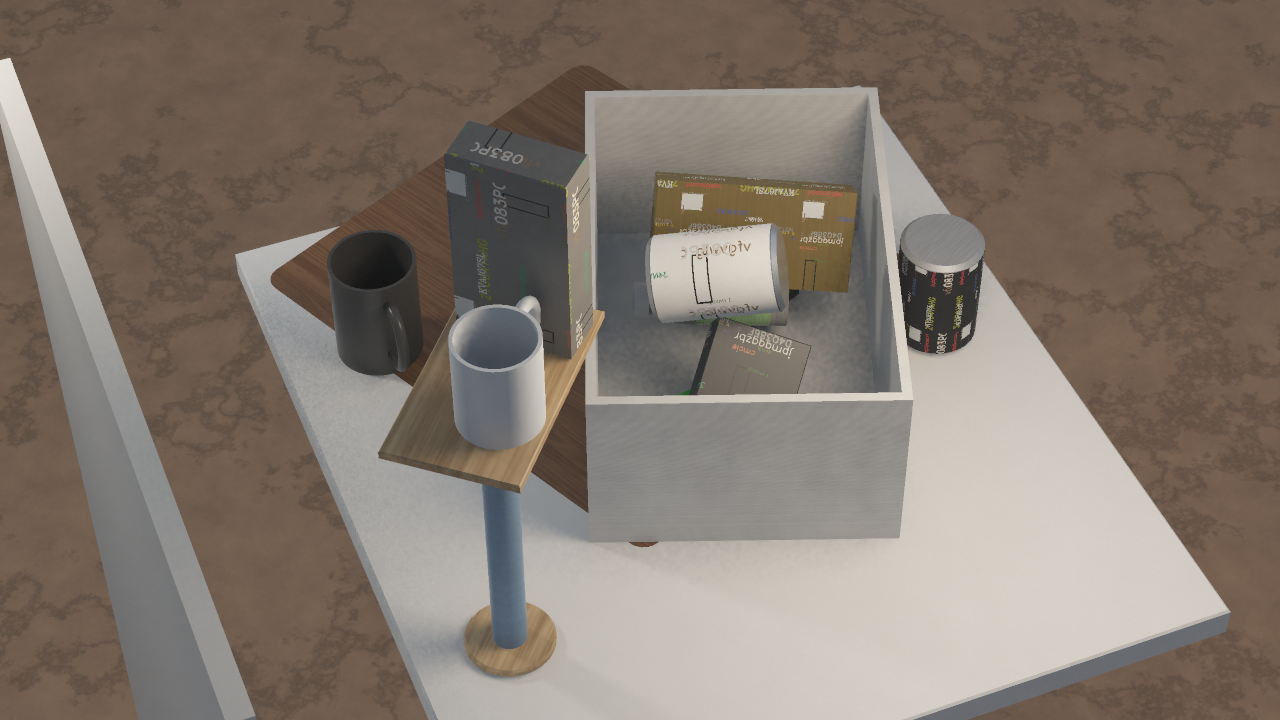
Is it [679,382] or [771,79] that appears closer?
[679,382]

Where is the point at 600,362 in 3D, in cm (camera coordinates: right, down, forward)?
(-3.5, 0.2, 241.3)

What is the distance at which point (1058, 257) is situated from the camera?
3.76 m

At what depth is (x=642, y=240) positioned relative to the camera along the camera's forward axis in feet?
8.27

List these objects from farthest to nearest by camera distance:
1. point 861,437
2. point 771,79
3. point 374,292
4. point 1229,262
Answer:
point 771,79
point 1229,262
point 374,292
point 861,437

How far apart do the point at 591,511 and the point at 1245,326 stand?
166.9 centimetres

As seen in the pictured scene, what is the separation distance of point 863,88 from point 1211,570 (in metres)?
1.20

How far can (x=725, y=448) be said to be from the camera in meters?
2.19

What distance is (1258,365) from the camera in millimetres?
3615

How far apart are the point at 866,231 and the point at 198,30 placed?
1916mm

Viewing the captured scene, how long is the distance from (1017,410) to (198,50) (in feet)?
6.68

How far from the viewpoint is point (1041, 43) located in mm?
4079

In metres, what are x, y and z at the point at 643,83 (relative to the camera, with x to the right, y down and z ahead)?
(0.005, -0.409, 4.019)

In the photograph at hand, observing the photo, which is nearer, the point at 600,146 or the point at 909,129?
the point at 600,146

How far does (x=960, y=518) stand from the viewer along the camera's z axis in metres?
2.29

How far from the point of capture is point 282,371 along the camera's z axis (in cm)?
243.2

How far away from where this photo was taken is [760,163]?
2467 millimetres
